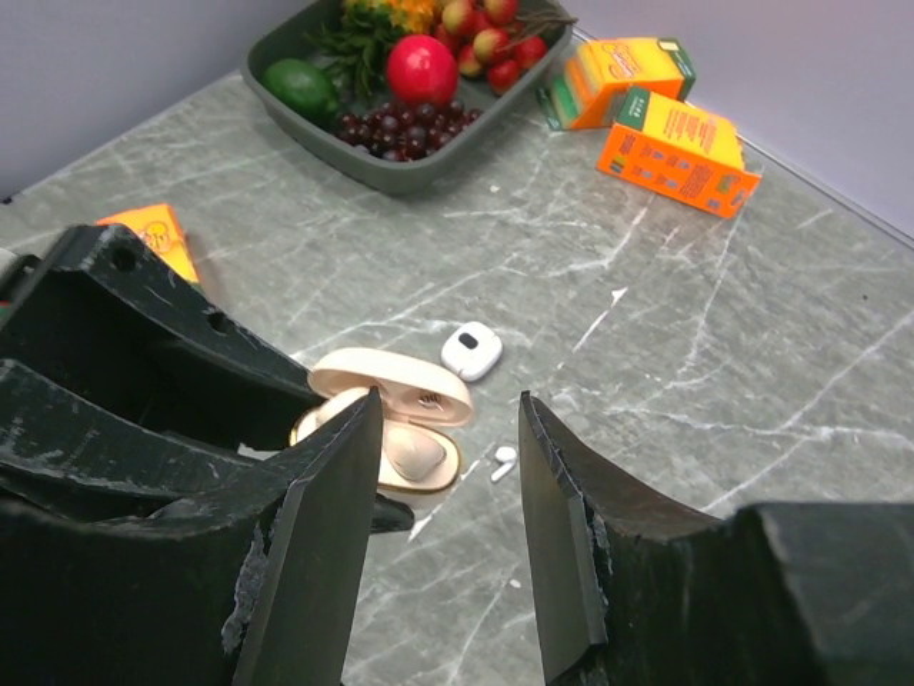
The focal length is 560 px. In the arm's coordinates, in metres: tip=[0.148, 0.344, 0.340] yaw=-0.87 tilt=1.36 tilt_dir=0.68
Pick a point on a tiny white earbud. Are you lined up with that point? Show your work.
Tiny white earbud: pixel (414, 453)
Spot straight below the gripper: (443, 444)
Gap right in the picture: about -0.009 m
Gap up in the picture: about -0.004 m
Picture right, in the arm's axes = (cos(yaw), sin(yaw)) = (cos(-0.87), sin(-0.87)) = (0.645, -0.764)
Picture up, in the arm's axes = (-sin(yaw), cos(yaw)) = (0.764, 0.645)
Move = gap right * picture right + gap up * picture up = -0.009 * (0.645, -0.764) + (-0.004) * (0.764, 0.645) = (-0.009, 0.004) m
Target = tip + move = (0.148, 0.344) + (-0.009, 0.004) = (0.139, 0.348) m
Length of the move = sqrt((-0.009)^2 + 0.004^2) = 0.010 m
Lined up (within 0.02 m)? 0.010 < 0.02, so yes
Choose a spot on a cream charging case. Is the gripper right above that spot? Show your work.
Cream charging case: pixel (423, 396)
Spot straight below the gripper: (443, 444)
Gap right in the picture: about -0.007 m
Gap up in the picture: about 0.013 m
Picture right, in the arm's axes = (cos(yaw), sin(yaw)) = (cos(-0.87), sin(-0.87)) = (0.645, -0.764)
Picture up, in the arm's axes = (-sin(yaw), cos(yaw)) = (0.764, 0.645)
Move = gap right * picture right + gap up * picture up = -0.007 * (0.645, -0.764) + 0.013 * (0.764, 0.645) = (0.005, 0.014) m
Target = tip + move = (0.148, 0.344) + (0.005, 0.014) = (0.153, 0.358) m
Length of the move = sqrt(0.005^2 + 0.014^2) = 0.015 m
Lined up (within 0.02 m)? 0.015 < 0.02, so yes
